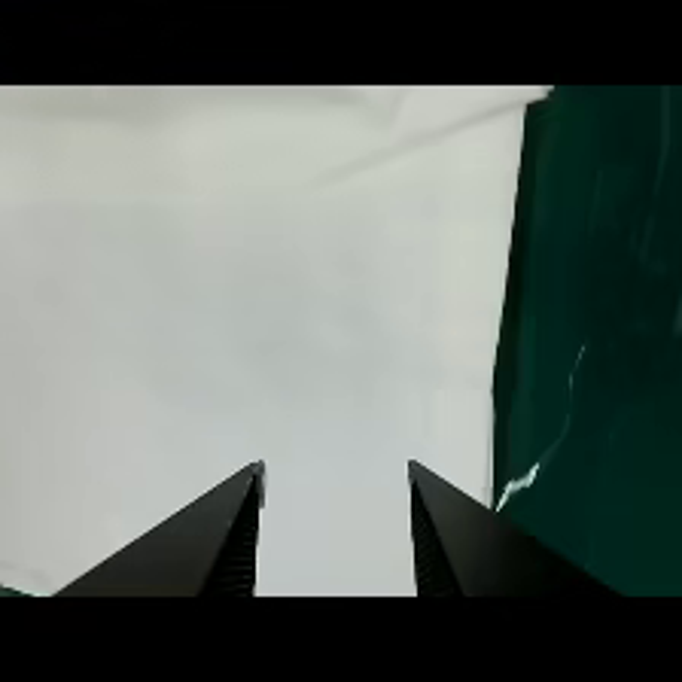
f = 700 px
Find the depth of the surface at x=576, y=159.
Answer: It's about 23.1 centimetres away.
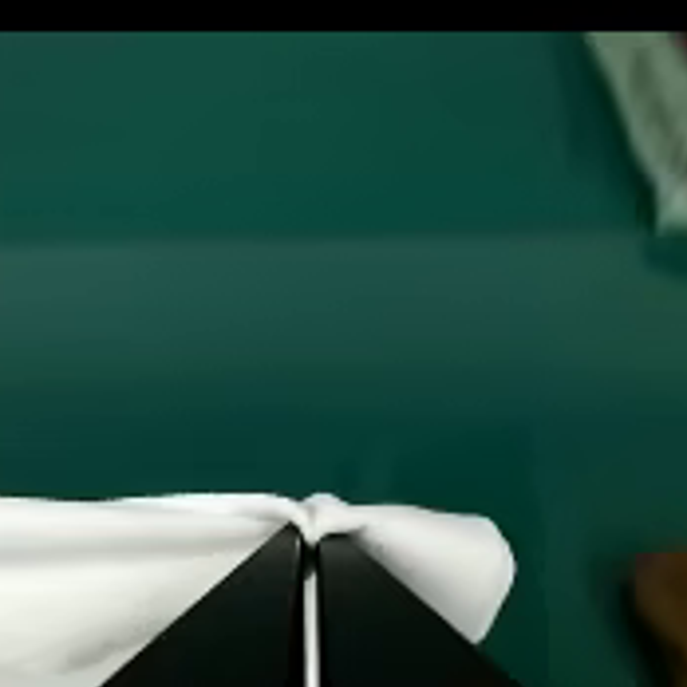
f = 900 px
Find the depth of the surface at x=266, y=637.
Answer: It's about 11.5 centimetres away.
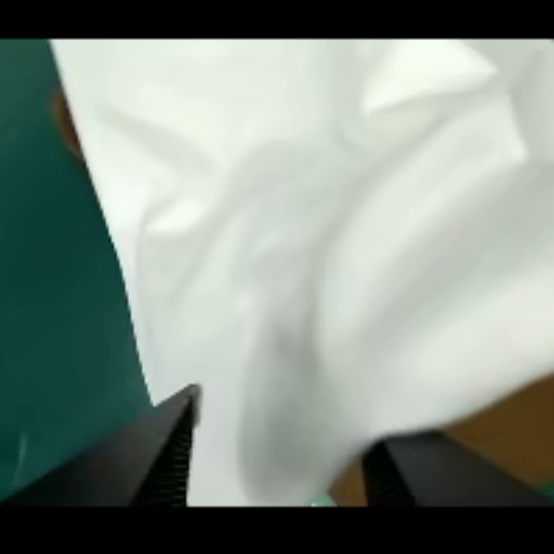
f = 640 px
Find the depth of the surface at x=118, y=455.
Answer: It's about 11.9 centimetres away.
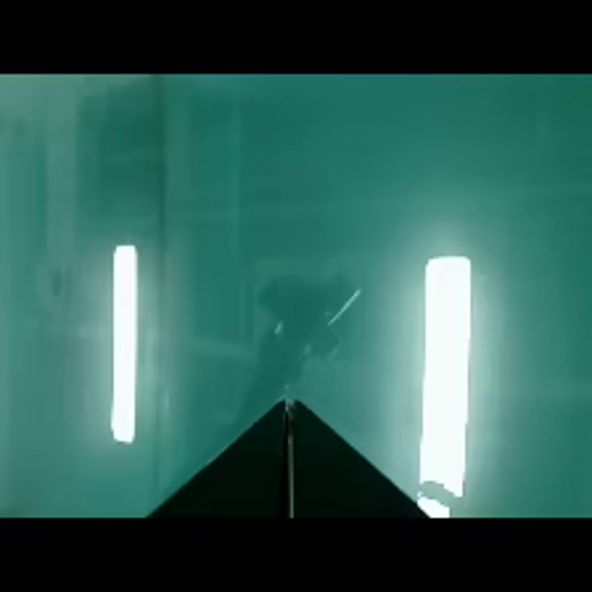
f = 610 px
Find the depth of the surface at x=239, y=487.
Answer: It's about 11.5 centimetres away.
